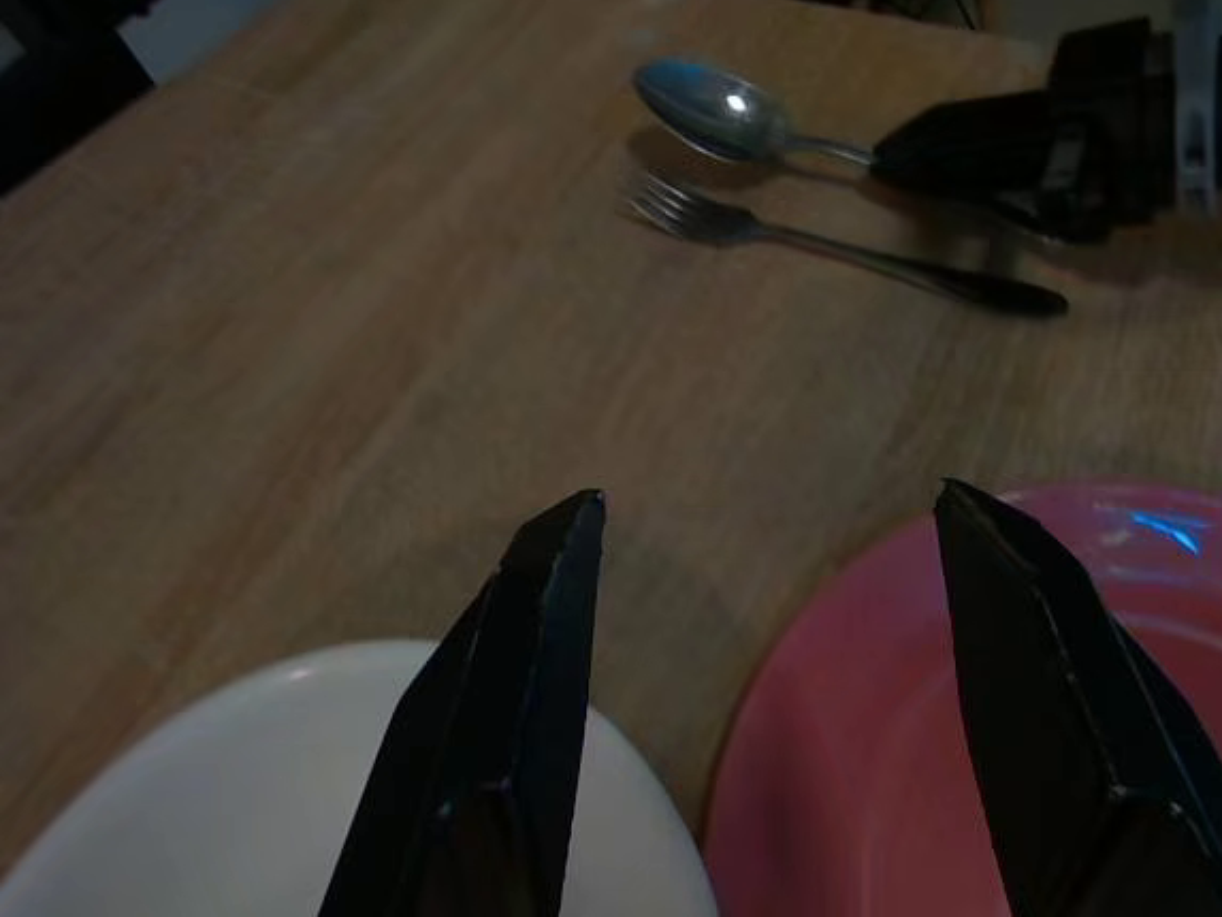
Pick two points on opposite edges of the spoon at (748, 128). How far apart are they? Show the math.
True size ≈ 2.9 cm
Edges: (733, 160), (767, 91)
Size in the image = √((767 - 733)² + (160 - 91)²) = 77 px
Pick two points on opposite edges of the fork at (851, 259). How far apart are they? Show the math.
True size ≈ 16.8 cm
Edges: (629, 195), (1046, 317)
Size in the image = √((1046 - 629)² + (317 - 195)²) = 434 px
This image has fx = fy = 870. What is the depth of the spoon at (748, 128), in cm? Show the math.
Distance from the camera = focal length · true size / size in the image = 870 · 2.9 / 77 = 32.8 cm
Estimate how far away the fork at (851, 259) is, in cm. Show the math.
Distance from the camera = focal length · true size / size in the image = 870 · 16.8 / 434 = 33.7 cm
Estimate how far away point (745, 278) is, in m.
0.33
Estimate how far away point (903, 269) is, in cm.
31.7
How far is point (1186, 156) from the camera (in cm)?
25.9
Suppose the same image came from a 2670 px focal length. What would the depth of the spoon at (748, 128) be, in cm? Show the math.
Distance from the camera = focal length · true size / size in the image = 2670 · 2.9 / 77 = 100.6 cm
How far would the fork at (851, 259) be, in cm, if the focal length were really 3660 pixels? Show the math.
Distance from the camera = focal length · true size / size in the image = 3660 · 16.8 / 434 = 141.7 cm
